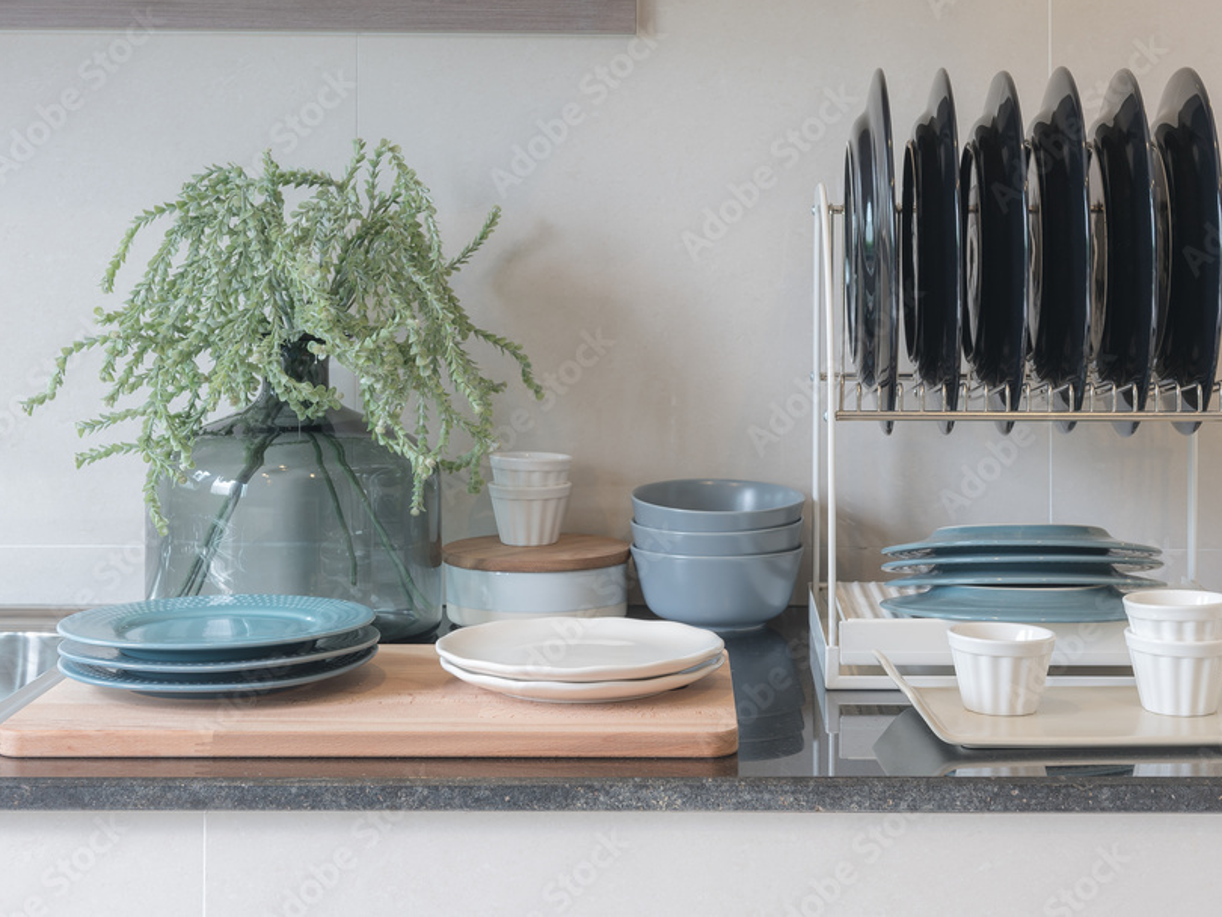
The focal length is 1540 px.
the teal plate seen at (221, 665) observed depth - 1.08 m.
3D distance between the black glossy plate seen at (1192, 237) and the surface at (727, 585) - 0.48 m.
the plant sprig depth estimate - 1.29 m.
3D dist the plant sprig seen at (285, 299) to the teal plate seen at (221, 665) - 0.35 m.
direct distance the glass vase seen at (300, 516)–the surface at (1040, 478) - 0.71 m.
